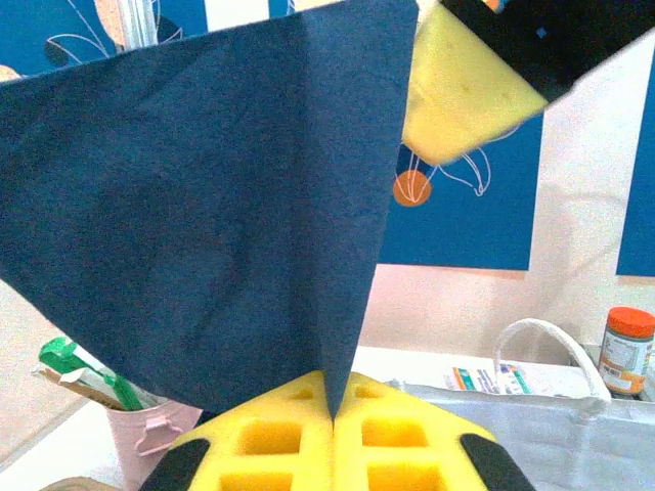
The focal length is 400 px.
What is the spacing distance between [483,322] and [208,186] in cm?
67.5

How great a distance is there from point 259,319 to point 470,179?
1.938 ft

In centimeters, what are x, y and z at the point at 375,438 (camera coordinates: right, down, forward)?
(0.8, 3.4, 7.1)

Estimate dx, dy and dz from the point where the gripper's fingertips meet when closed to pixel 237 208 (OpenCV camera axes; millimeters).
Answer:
(-25, -44, 12)

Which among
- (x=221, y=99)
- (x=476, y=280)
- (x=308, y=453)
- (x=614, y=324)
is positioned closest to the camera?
(x=308, y=453)

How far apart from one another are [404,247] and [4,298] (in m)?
0.578

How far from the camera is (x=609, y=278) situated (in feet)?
2.034

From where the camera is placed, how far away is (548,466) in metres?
0.170

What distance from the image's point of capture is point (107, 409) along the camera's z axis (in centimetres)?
38.9

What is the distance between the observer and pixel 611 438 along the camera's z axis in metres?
0.159

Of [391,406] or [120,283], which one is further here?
[120,283]

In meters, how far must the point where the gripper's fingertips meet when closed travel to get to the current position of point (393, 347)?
0.683

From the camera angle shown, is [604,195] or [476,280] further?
[476,280]

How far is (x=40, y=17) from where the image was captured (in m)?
0.539

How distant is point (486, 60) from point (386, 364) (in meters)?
0.551

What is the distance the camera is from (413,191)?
2.177 feet

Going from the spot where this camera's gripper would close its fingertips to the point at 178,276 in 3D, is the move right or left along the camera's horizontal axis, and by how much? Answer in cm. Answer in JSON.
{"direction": "left", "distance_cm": 4.5}

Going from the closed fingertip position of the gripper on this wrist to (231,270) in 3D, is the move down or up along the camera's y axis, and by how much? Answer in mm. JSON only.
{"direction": "up", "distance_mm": 28}

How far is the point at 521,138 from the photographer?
23.50 inches

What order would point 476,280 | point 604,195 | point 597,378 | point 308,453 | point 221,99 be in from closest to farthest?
point 308,453 → point 221,99 → point 597,378 → point 604,195 → point 476,280

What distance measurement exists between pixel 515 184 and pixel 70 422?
726mm

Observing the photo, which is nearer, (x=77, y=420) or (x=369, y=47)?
(x=369, y=47)

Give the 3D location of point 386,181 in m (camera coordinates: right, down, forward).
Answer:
(0.010, -0.011, 0.071)

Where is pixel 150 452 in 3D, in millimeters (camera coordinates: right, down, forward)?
(-175, 206, 395)

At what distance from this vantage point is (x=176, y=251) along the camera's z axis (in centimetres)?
11.4

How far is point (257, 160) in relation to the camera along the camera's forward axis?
98 millimetres

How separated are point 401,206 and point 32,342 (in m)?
0.578
